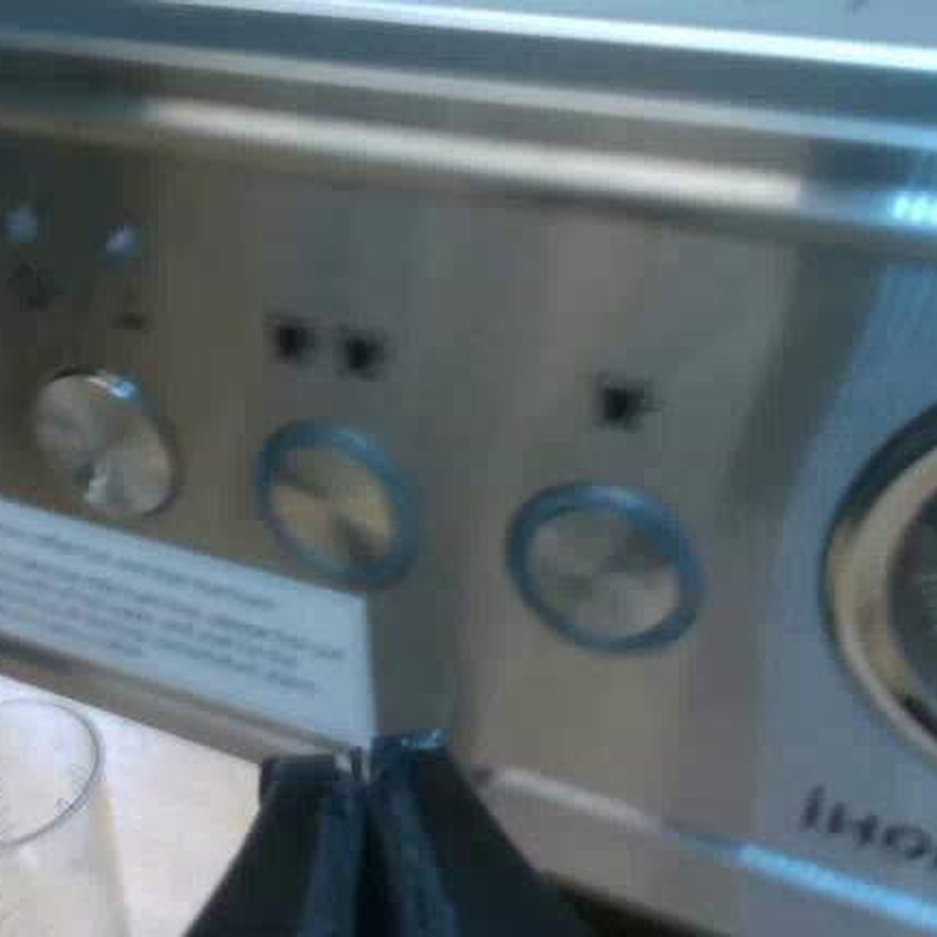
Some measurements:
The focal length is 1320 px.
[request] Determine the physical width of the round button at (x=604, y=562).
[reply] 20 millimeters
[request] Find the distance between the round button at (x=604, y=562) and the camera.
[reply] 133 millimeters
